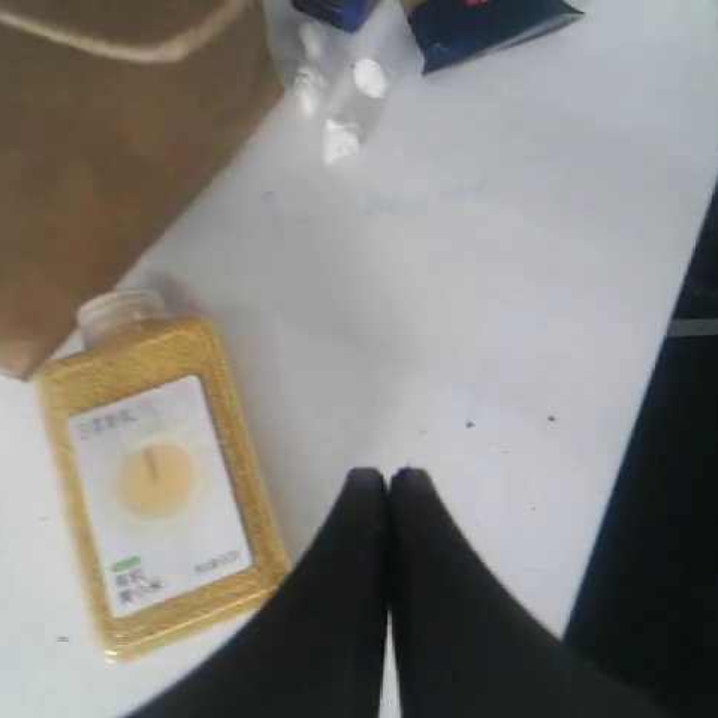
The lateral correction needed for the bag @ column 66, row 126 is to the left.
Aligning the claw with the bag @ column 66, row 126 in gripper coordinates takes 0.115 metres to the left and 0.045 metres up.
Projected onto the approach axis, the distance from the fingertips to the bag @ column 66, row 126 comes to 0.176 metres.
